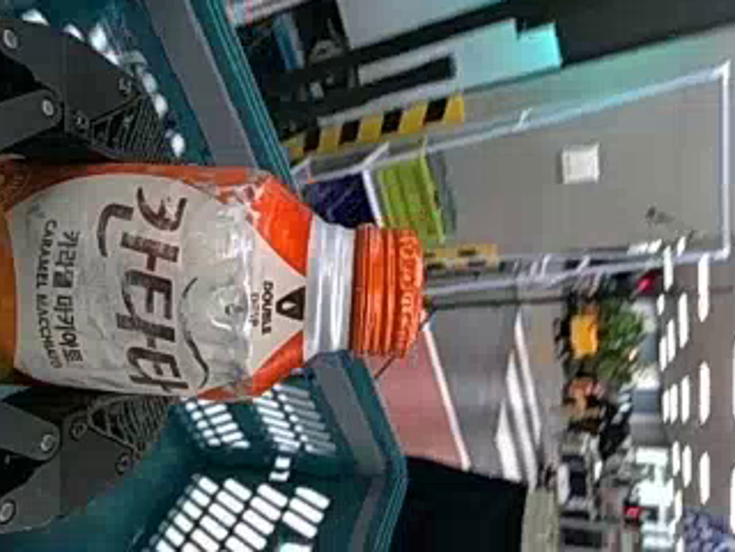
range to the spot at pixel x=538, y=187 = 77.9 inches.
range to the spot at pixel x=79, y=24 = 11.0 inches.
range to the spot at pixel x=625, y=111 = 68.5 inches.
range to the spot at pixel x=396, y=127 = 79.9 inches.
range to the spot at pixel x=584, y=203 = 76.6 inches.
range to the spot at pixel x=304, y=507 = 17.5 inches.
